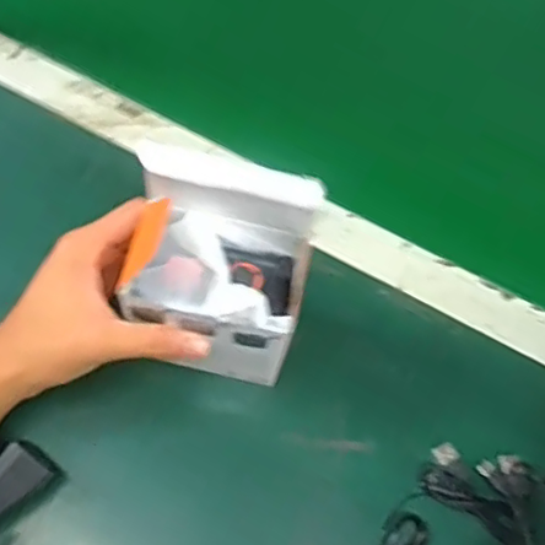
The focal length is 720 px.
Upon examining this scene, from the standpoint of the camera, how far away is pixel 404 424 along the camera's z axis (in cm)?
49.2

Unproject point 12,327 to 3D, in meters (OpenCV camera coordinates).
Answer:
(-0.153, 0.032, 0.420)

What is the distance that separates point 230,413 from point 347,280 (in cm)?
12.8

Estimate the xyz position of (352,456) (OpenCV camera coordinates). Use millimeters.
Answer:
(53, 121, 484)

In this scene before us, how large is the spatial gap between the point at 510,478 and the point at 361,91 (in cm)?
48.3

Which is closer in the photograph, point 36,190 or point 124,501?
point 124,501

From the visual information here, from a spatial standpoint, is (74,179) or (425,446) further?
(74,179)

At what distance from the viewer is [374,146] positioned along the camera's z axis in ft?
2.72

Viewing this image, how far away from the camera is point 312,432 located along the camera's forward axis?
0.49 meters

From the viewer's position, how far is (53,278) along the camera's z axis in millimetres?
425

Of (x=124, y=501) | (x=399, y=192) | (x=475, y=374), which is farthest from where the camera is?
(x=399, y=192)

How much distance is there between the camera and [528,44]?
2.491ft

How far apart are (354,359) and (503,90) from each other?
41.8 centimetres

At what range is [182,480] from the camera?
1.536 feet

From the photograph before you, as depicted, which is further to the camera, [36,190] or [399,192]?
[399,192]

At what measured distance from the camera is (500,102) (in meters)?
0.78

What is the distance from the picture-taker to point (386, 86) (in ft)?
2.67

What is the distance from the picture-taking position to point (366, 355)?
1.666 ft

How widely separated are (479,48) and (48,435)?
23.43 inches

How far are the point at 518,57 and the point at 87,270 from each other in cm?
54.9

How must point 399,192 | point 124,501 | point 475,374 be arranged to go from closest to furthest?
point 124,501 < point 475,374 < point 399,192

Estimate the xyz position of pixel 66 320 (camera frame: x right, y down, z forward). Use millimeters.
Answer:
(-120, 28, 416)

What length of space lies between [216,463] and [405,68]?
0.52 meters
